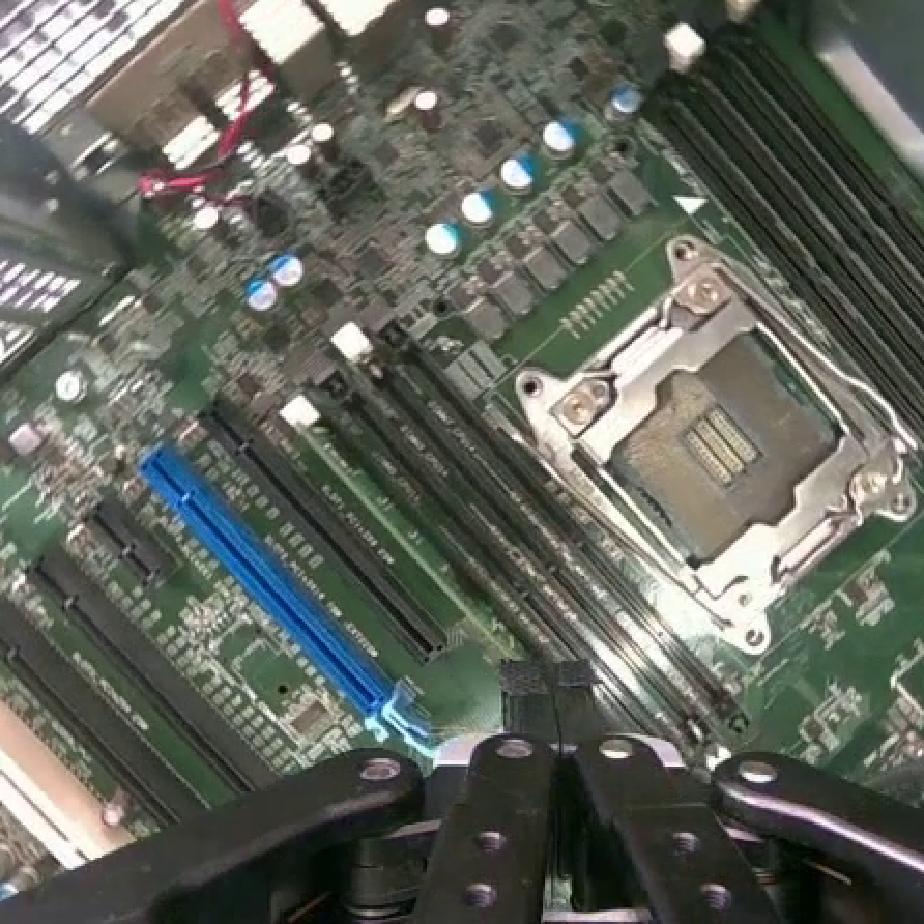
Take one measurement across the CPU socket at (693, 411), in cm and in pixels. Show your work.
Real size ≈ 8.3 cm
Endpoints: (618, 336), (830, 548)
Apparent size = √((830 - 618)² + (548 - 336)²) = 300 px
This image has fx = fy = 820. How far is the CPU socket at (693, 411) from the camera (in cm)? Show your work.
Depth = focal length · real size / apparent size = 820 · 8.3 / 300 = 22.7 cm
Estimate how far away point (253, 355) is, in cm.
22.2
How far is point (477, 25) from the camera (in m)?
0.22
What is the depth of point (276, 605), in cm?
21.4
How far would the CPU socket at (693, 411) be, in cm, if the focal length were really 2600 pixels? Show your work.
Depth = focal length · real size / apparent size = 2600 · 8.3 / 300 = 71.9 cm
